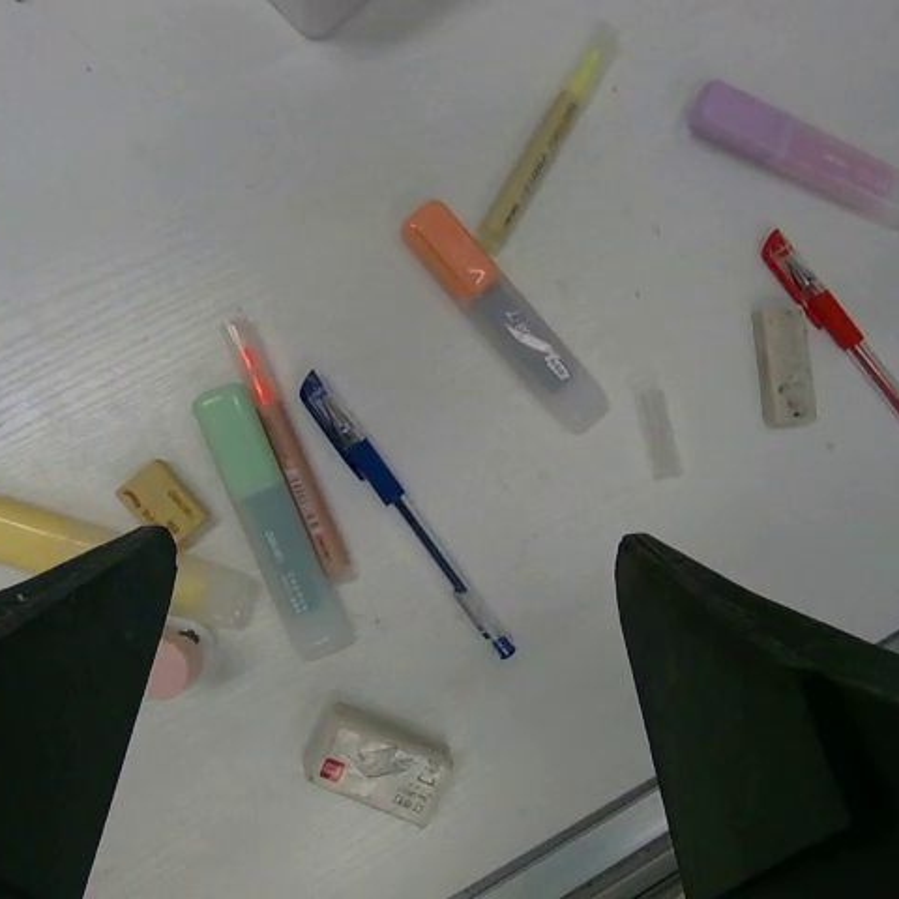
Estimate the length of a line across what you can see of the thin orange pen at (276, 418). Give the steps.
Real size ≈ 12.0 cm
Edge pixels: (235, 319), (344, 580)
Apparent size = sqrt((344 - 235)^2 + (580 - 319)^2) = 283 px
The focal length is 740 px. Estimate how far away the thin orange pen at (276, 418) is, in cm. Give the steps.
Distance from the camera = focal length * real size / apparent size = 740 * 12.0 / 283 = 31.4 cm
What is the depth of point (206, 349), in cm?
31.1
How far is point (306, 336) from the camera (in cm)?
31.6
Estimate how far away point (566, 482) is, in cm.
32.7
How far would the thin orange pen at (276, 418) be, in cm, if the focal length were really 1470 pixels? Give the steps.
Distance from the camera = focal length * real size / apparent size = 1470 * 12.0 / 283 = 62.3 cm
